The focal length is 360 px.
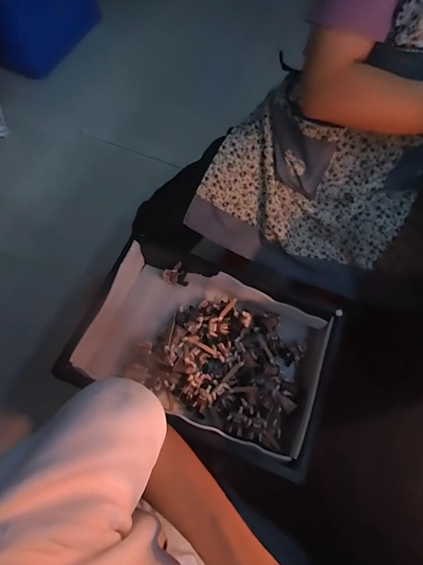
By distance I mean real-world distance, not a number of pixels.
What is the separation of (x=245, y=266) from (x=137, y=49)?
1.760m

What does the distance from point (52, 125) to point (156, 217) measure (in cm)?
155.1

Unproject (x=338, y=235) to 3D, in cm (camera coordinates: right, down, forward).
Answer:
(27.0, -10.0, 76.3)

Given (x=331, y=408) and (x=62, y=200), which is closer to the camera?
(x=331, y=408)

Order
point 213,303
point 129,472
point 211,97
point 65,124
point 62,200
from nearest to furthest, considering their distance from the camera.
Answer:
point 129,472
point 213,303
point 62,200
point 65,124
point 211,97

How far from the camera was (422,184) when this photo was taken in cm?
66.8

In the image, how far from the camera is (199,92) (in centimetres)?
227.3

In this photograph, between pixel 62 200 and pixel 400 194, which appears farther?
pixel 62 200

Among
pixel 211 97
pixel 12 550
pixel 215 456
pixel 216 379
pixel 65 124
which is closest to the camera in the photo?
pixel 12 550

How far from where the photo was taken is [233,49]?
2.216 meters

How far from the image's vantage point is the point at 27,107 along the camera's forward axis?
1.820 m

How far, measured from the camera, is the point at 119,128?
2.164m

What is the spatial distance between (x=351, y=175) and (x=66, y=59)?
1842mm

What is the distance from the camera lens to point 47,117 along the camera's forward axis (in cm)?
190.4

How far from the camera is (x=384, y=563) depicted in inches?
14.98

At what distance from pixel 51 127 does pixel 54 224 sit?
35.34 inches

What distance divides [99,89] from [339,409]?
6.825ft

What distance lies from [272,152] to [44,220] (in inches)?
39.27

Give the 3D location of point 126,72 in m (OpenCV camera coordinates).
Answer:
(-0.492, -1.215, 2.078)

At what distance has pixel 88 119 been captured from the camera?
2.048 meters

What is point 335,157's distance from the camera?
670 millimetres

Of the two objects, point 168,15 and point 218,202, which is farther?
point 168,15

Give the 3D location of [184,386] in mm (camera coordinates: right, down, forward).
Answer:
(-48, 188, 636)
